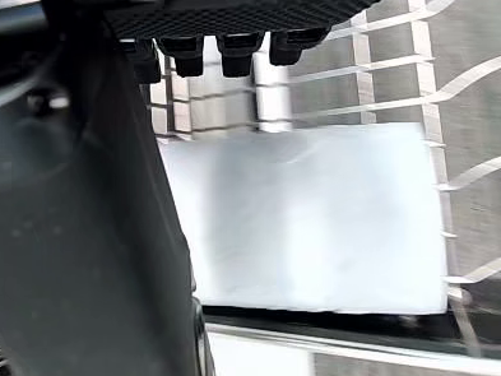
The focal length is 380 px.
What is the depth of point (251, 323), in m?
0.157
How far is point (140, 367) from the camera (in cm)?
7.0
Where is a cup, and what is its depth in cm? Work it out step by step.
Pixel: (310, 218)
Edge pixels: (297, 128), (311, 311)
Size in the image = sqrt((311 - 297)^2 + (311 - 128)^2) = 184 px
True size ≈ 7.3 cm
Depth = focal length * true size / size in the image = 380 * 7.3 / 184 = 15.1 cm
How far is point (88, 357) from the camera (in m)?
0.066
